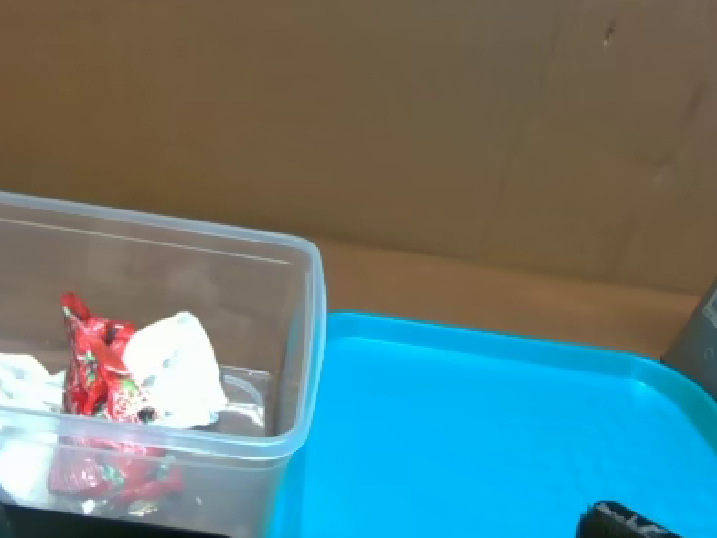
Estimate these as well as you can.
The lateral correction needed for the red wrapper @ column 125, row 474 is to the left.
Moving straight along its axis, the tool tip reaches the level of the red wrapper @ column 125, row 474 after 99 mm.
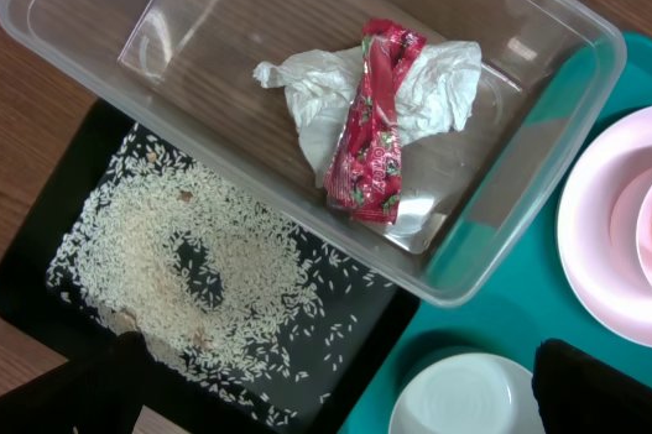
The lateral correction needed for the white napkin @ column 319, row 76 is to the left.
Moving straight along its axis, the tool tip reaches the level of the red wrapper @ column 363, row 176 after 181 mm.
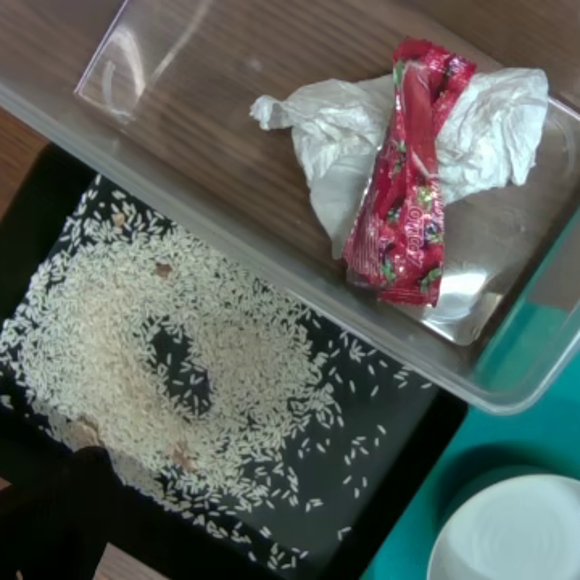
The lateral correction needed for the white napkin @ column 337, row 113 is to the left.
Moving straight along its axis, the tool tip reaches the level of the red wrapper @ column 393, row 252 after 180 mm.
